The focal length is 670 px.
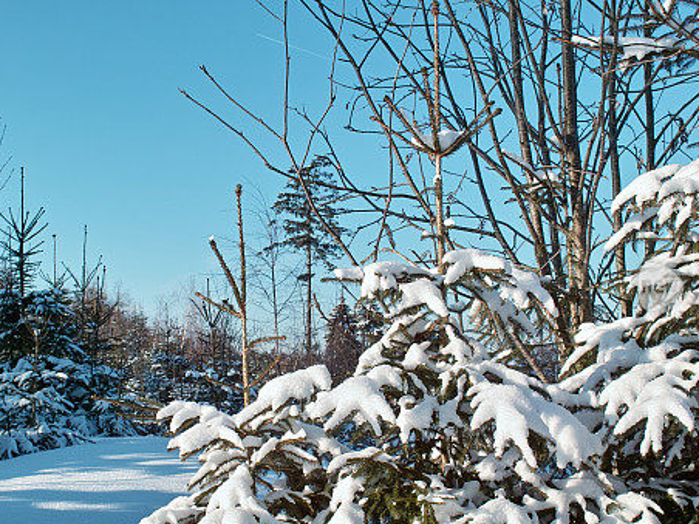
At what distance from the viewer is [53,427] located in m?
11.9

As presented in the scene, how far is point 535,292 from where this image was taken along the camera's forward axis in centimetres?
246

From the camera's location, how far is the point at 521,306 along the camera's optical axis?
2.52 meters

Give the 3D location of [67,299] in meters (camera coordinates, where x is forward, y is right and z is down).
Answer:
(13.94, -5.79, 0.78)

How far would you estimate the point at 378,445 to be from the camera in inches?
110

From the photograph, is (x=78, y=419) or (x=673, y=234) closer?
(x=673, y=234)

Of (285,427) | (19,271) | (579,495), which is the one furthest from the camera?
(19,271)

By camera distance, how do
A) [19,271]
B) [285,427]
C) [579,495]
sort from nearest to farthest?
[579,495], [285,427], [19,271]

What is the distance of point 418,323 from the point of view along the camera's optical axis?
2.72 m

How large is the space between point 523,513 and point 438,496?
302 mm

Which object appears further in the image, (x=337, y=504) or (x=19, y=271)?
(x=19, y=271)

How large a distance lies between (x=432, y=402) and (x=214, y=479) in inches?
36.7

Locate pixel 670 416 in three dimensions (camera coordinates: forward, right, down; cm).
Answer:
(231, 112, 54)

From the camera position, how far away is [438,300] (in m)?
2.43

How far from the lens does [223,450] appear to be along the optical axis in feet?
8.78

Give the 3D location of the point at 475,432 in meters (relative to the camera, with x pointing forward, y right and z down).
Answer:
(2.37, 0.45, 0.61)

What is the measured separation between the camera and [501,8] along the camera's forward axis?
131 inches

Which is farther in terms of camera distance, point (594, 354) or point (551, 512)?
point (594, 354)

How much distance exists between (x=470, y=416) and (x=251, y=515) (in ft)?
2.84

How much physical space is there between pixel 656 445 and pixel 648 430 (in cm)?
9

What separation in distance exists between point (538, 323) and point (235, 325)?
2815cm

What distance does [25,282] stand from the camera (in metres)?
13.4

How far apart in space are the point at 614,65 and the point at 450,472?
1.94 metres
